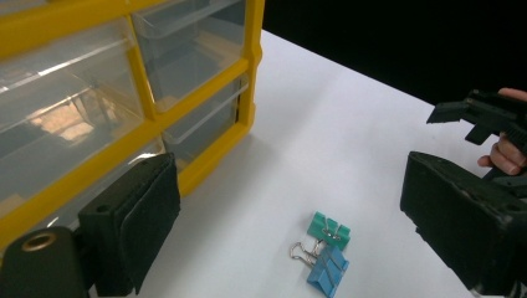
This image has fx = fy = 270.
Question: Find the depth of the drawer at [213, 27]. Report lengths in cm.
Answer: 21.3 centimetres

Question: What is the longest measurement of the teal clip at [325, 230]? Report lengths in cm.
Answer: 4.1 centimetres

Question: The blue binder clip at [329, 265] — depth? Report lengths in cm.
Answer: 25.6 centimetres

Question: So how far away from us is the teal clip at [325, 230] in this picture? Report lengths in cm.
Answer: 28.3 centimetres

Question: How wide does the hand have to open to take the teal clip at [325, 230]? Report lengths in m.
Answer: 0.023 metres

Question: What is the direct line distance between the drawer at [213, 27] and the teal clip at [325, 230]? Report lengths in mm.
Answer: 221 millimetres

